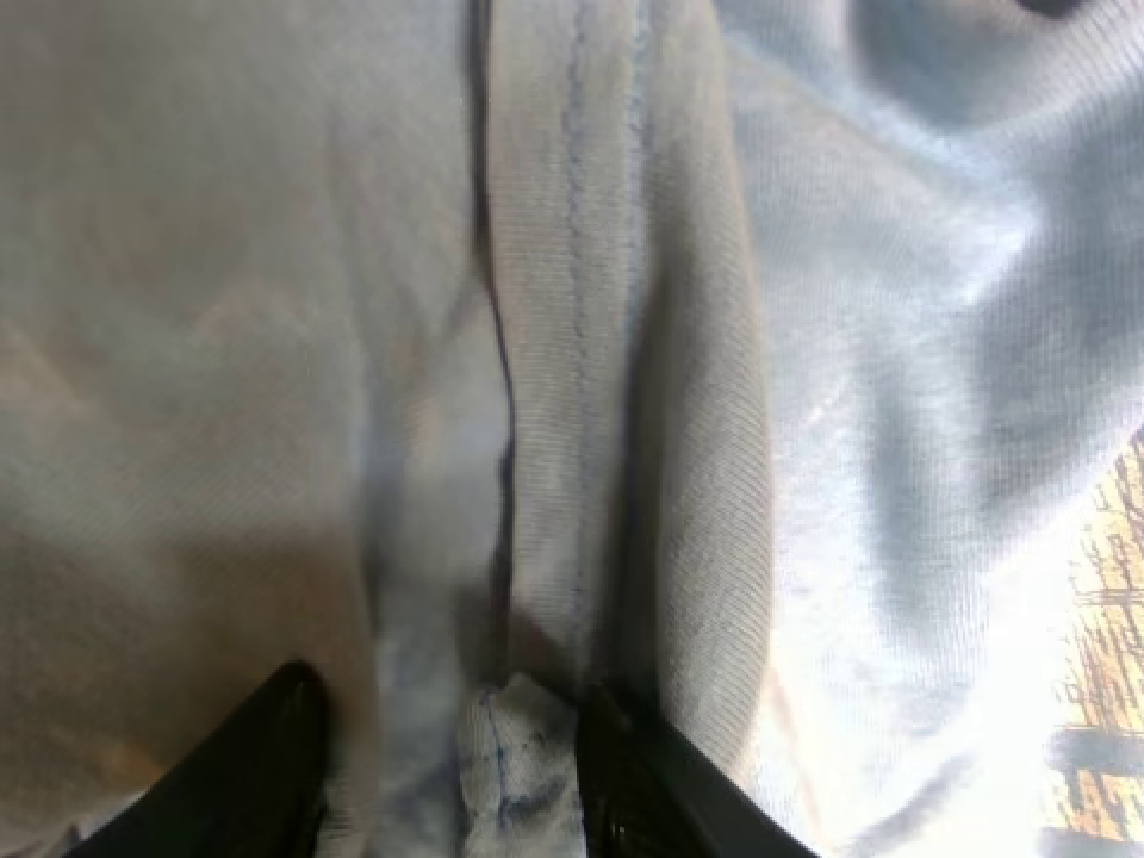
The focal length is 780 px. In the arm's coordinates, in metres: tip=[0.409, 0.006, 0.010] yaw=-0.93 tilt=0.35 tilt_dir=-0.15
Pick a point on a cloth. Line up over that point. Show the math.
Cloth: pixel (489, 353)
Spot straight below the gripper: (434, 670)
Gap right in the picture ≈ 0.007 m
Gap up in the picture ≈ 0.042 m
Picture right, in the arm's axes = (cos(yaw), sin(yaw)) = (cos(-0.93), sin(-0.93)) = (0.598, -0.802)
Picture up, in the arm's axes = (-sin(yaw), cos(yaw)) = (0.802, 0.598)
Move = gap right * picture right + gap up * picture up = 0.007 * (0.598, -0.802) + 0.042 * (0.802, 0.598) = (0.038, 0.020) m
Target = tip + move = (0.409, 0.006) + (0.038, 0.020) = (0.447, 0.026) m
Distance to move = sqrt(0.038^2 + 0.020^2) = 0.043 m
Lined up already (within 0.02 m)? 0.043 >= 0.02, so no
